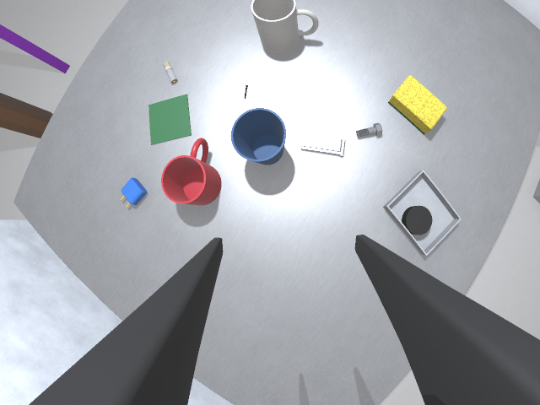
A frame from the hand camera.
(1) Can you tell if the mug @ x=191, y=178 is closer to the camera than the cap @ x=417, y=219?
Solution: no
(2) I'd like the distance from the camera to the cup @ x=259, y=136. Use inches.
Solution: 20.1
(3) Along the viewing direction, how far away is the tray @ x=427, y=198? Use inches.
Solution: 18.8
